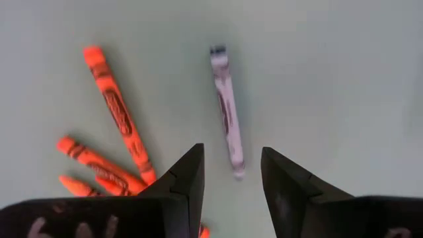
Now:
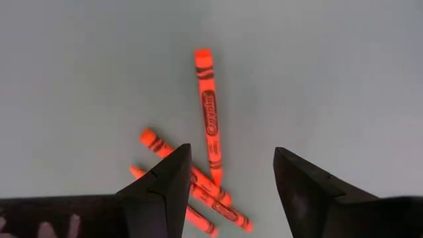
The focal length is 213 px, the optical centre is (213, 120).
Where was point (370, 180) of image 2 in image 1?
[332, 174]
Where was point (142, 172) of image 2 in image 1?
[70, 182]
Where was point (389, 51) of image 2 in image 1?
[301, 21]
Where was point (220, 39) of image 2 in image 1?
[104, 35]
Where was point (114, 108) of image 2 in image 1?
[22, 118]
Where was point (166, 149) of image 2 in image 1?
[87, 154]
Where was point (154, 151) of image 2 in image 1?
[74, 157]
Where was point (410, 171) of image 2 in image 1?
[379, 159]
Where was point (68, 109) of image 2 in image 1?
out of view
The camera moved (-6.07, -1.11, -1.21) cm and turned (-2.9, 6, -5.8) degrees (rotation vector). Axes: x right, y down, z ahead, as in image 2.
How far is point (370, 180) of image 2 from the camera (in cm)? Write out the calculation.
In image 1: (332, 174)
Lens distortion: small
Without the rotation = (332, 174) rotated by (2.9, -6, 5.8) degrees = (298, 170)
Disparity in x = 298 - 370 = -72 px
Pixels from centre = 298 - 213 = 85 px
Depth = (focal length × move right - pixels from centre × move ahead) / disparity = (213 × (-6.07) - 85 × (-1.21)) / (-72) = (-1292.91 - (-102.85)) / (-72) = -1190.06 / (-72) = 16.5 cm
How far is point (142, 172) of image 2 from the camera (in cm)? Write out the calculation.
In image 1: (70, 182)
Lens distortion: small
Without the rotation = (70, 182) rotated by (2.9, -6, 5.8) degrees = (32, 158)
Disparity in x = 32 - 142 = -110 px
Pixels from centre = 32 - 213 = -181 px
Depth = (focal length × move right - pixels from centre × move ahead) / disparity = (213 × (-6.07) - (-181) × (-1.21)) / (-110) = (-1292.91 - 219.01) / (-110) = -1511.92 / (-110) = 13.7 cm
